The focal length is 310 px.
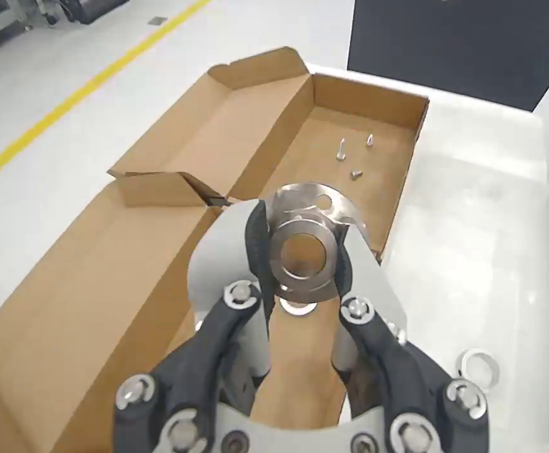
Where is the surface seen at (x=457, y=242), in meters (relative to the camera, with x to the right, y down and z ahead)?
(0.262, 0.022, 0.416)

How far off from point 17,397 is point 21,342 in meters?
0.092

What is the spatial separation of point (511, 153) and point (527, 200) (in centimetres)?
19.2

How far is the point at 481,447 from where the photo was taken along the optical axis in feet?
0.194

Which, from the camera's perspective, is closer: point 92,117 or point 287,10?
point 92,117

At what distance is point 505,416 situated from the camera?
0.971 ft

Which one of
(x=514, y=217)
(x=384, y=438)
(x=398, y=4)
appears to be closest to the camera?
(x=384, y=438)

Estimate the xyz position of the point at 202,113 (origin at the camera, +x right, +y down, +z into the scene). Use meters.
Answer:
(-0.145, -0.229, 0.633)

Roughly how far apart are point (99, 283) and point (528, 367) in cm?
53.7

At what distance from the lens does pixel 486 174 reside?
14.40 inches

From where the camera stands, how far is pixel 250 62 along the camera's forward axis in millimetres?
606

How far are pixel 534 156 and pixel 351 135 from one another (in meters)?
0.326

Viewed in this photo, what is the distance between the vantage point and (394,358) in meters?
0.074

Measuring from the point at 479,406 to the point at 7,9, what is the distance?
11.434 ft

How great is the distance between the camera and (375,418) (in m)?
0.063

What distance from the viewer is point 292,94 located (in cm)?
52.3

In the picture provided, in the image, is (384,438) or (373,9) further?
(373,9)

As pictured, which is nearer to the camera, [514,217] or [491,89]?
[514,217]

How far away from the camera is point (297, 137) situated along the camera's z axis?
1.816 ft

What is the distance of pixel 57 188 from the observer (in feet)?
4.856

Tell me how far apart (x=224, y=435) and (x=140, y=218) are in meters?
0.462

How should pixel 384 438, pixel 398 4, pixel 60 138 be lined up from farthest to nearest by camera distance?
pixel 60 138
pixel 398 4
pixel 384 438

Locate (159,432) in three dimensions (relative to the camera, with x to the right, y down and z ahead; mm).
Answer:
(-26, 47, 68)
